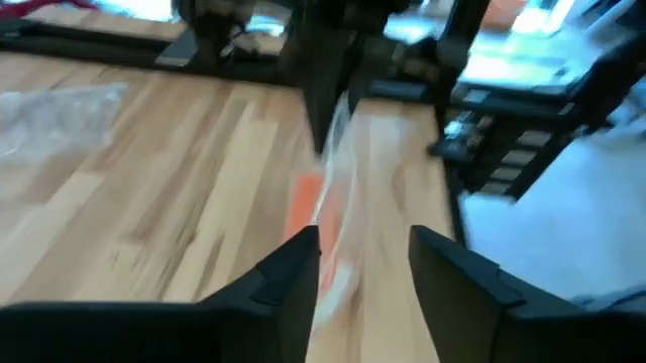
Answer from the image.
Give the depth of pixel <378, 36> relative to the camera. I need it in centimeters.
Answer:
From the lens, pixel <378, 36> is about 21 cm away.
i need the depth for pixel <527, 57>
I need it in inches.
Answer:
Pixel <527, 57> is at a depth of 90 in.
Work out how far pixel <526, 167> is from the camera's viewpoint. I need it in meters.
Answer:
Pixel <526, 167> is at a depth of 0.57 m.
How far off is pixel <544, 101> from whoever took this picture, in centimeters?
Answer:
Measured from the camera, pixel <544, 101> is 52 cm away.
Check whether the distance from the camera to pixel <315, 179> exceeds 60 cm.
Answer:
nope
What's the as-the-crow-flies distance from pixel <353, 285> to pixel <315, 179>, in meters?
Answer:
The Euclidean distance from pixel <353, 285> to pixel <315, 179> measures 0.14 m.
